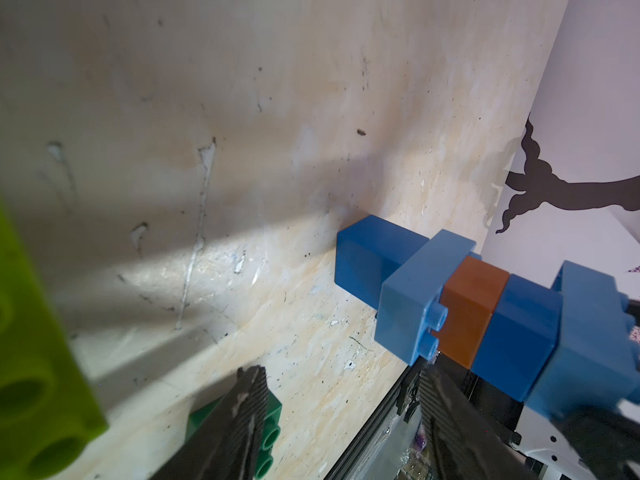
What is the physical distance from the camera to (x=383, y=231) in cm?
14.3

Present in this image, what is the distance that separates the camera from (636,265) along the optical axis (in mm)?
468

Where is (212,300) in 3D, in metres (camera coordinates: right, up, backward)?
(-0.037, -0.020, -0.098)

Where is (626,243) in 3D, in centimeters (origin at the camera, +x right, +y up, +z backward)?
(59.1, -0.7, -47.1)

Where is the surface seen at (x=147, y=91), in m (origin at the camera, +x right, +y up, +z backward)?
(-0.040, 0.032, -0.064)

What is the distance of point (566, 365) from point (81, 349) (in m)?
0.142

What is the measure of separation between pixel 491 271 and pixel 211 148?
0.117 metres

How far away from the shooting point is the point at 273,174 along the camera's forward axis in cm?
9.8

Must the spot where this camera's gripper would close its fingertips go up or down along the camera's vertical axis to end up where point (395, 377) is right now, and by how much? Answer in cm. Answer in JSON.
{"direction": "down", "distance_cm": 12.4}

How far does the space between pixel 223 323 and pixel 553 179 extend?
69.2 cm

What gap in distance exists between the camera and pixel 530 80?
38.0 cm

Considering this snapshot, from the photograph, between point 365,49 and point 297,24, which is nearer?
point 297,24

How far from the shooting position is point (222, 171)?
0.084 metres

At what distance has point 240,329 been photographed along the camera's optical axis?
114 mm

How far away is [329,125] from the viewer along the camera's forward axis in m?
0.109

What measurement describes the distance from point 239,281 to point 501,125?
0.396 m

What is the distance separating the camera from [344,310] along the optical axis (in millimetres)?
178

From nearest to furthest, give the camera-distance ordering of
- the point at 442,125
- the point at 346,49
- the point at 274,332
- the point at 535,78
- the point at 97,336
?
the point at 97,336
the point at 346,49
the point at 274,332
the point at 442,125
the point at 535,78

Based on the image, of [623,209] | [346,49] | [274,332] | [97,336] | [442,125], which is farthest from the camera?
[623,209]

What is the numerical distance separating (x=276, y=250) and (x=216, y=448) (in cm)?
6.3

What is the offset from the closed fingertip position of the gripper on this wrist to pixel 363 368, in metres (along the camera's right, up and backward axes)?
(0.032, -0.061, -0.148)

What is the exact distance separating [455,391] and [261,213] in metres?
0.083

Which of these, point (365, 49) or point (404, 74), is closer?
point (365, 49)

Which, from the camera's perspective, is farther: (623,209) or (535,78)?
(623,209)

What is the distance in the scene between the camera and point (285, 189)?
4.13 inches

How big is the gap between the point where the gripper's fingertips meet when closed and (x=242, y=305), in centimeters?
4.6

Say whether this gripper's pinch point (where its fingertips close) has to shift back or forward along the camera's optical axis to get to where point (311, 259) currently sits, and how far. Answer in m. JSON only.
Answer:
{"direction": "forward", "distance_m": 0.036}
